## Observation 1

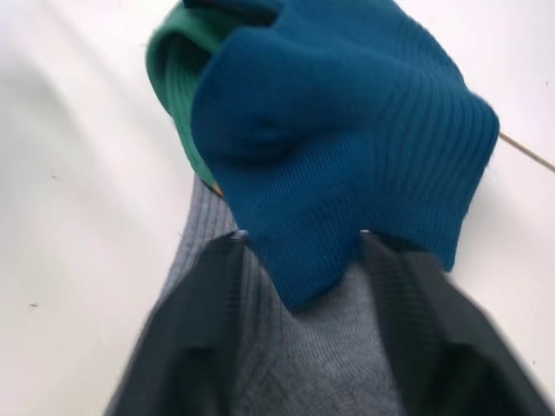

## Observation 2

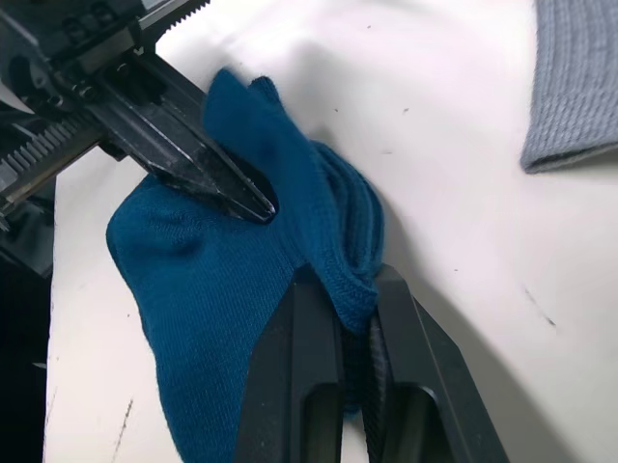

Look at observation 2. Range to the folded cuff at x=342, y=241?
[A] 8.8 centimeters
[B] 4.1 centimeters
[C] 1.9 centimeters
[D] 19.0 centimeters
A
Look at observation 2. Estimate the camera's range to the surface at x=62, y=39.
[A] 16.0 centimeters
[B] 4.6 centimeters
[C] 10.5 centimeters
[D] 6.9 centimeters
C
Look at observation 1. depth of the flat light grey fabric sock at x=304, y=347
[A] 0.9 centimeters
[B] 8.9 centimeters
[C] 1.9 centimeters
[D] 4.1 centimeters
B
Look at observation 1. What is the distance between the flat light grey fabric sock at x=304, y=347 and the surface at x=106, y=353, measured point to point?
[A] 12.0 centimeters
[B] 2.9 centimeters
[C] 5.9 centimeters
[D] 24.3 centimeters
C
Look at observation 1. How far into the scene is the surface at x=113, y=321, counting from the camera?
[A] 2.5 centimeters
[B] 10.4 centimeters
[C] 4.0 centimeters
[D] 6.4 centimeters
B
